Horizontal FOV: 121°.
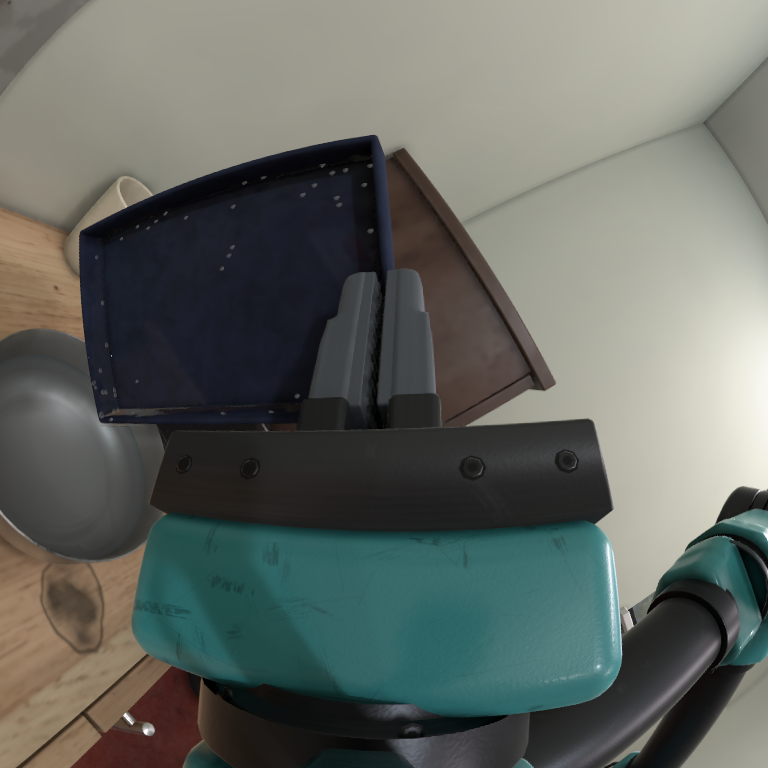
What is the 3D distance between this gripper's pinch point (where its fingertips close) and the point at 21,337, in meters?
0.220

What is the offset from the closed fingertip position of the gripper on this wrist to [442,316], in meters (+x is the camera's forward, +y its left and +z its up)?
(0.360, -0.078, 0.067)

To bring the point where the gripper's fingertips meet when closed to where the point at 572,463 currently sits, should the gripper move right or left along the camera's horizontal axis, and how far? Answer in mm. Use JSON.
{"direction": "right", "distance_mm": 32}

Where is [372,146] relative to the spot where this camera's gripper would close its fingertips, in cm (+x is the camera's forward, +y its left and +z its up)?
(-1.3, 0.6, 6.3)

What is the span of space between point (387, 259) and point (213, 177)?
0.085 metres

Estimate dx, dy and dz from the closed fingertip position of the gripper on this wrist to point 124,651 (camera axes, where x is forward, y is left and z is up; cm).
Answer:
(1.8, 17.0, -19.9)

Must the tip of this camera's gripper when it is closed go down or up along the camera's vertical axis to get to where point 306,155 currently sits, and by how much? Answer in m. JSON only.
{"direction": "up", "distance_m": 0.064}

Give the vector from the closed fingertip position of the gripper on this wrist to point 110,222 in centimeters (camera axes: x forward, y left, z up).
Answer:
(1.0, 14.4, 5.9)

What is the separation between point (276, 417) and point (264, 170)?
10.4cm

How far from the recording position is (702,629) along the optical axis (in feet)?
0.329

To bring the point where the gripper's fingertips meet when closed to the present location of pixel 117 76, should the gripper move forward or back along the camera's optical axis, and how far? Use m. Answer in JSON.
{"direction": "forward", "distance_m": 0.031}

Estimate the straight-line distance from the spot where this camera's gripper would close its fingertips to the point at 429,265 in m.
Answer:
0.392

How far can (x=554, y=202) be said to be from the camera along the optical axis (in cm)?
88.9

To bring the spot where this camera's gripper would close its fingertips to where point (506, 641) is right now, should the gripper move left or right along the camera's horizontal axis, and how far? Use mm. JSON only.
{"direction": "right", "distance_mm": 16}

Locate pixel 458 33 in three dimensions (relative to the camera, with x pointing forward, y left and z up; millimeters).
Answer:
(280, -87, 411)

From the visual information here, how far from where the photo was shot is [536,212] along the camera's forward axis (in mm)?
897

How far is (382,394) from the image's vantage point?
0.084 metres

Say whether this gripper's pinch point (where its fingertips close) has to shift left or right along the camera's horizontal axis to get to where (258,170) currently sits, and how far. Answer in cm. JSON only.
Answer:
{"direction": "left", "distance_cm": 5.4}

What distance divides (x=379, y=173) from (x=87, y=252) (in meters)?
0.166

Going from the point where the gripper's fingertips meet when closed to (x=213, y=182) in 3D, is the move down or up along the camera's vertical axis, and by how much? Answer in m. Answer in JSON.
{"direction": "up", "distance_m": 0.062}
